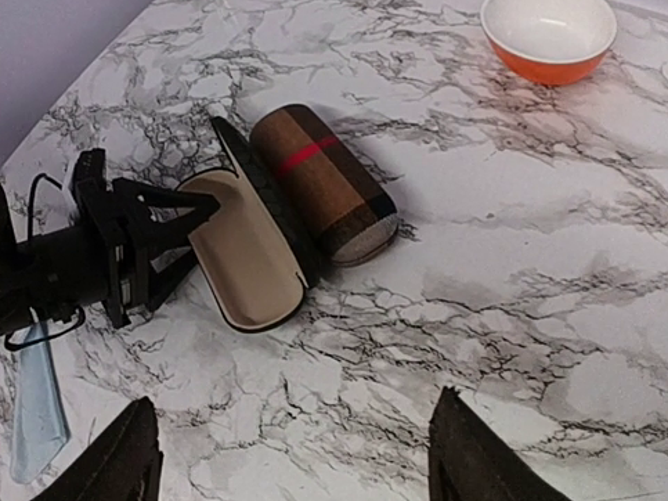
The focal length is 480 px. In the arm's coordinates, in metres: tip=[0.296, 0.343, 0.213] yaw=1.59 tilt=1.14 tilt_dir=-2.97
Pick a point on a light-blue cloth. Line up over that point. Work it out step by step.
Light-blue cloth: at (40, 435)
Going straight down, the gripper lands at: (402, 467)
Error right in the picture ≈ -0.295 m
Error up in the picture ≈ 0.020 m
Picture right, in the arm's axes = (cos(yaw), sin(yaw)) = (cos(1.59), sin(1.59)) = (-0.019, 1.000)
Picture up, in the arm's axes = (-sin(yaw), cos(yaw)) = (-1.000, -0.019)
Move = error right * picture right + error up * picture up = -0.295 * (-0.019, 1.000) + 0.020 * (-1.000, -0.019) = (-0.014, -0.295) m
Target = tip + move = (0.296, 0.343) + (-0.014, -0.295) = (0.282, 0.048) m
Length of the move = sqrt((-0.014)^2 + (-0.295)^2) = 0.295 m
Lined up to begin with (within 0.02 m)? 0.295 >= 0.02, so no
